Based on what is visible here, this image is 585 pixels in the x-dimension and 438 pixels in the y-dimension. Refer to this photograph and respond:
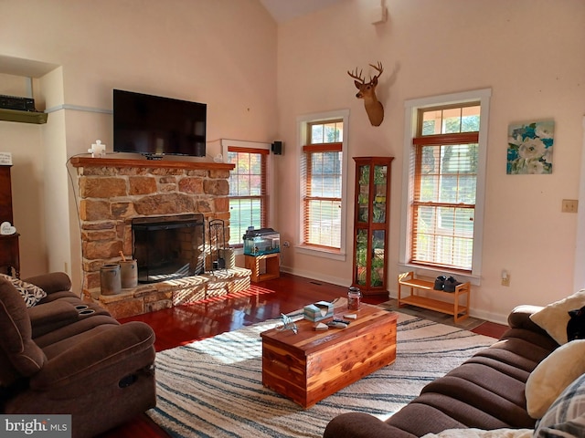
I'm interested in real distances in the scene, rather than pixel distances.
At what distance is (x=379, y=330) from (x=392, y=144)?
267 cm

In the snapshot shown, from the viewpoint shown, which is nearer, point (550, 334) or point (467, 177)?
point (550, 334)

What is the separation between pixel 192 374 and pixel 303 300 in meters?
2.07

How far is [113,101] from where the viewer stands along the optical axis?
438 centimetres

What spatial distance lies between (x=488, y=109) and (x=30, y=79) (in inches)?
194

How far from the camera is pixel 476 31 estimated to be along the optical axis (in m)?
4.22

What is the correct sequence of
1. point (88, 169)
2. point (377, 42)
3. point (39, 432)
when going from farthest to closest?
point (377, 42) → point (88, 169) → point (39, 432)

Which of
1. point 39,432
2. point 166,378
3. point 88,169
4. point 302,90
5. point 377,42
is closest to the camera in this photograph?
point 39,432

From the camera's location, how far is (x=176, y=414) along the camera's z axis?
2.54m

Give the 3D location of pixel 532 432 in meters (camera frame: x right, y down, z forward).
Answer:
(0.75, 0.66, 1.29)

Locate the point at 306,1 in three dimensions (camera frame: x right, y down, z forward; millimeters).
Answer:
(191, -2935, 5598)

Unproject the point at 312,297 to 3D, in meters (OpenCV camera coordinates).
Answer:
(0.24, 0.95, 5.07)

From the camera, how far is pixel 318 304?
3.04m

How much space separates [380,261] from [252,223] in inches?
80.0

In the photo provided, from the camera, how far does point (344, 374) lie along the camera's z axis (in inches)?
109

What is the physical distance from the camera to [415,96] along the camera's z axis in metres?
4.72

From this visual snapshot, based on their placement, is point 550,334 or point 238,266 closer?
point 550,334

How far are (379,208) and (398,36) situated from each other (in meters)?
2.02

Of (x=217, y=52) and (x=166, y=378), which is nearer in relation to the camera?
(x=166, y=378)

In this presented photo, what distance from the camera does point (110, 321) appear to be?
2.82 m

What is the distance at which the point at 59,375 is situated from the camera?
80.0 inches

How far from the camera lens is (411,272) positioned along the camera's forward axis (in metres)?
4.81

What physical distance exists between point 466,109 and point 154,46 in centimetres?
359
